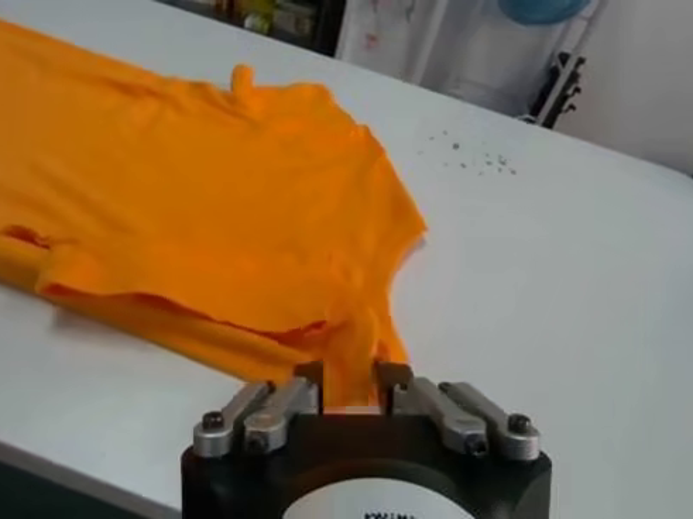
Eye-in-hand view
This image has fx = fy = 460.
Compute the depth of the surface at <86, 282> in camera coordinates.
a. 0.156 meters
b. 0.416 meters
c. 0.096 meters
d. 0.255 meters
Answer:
d. 0.255 meters
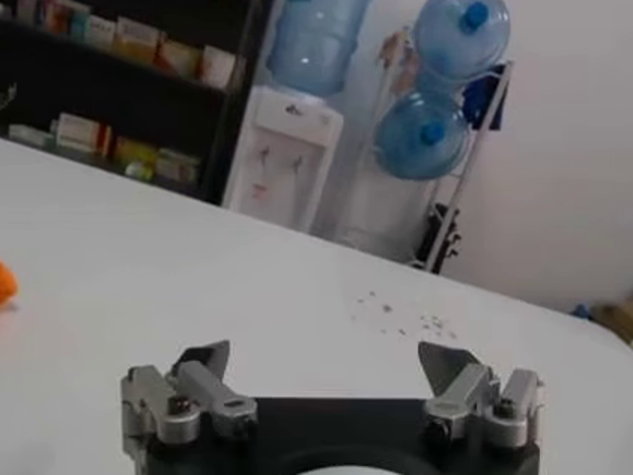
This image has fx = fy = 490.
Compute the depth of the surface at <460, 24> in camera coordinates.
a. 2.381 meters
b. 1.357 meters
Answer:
b. 1.357 meters
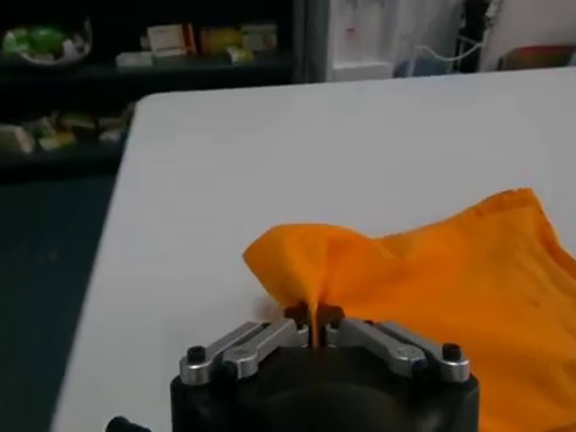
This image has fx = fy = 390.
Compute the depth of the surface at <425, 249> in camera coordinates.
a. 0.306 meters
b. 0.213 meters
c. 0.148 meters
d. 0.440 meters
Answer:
a. 0.306 meters
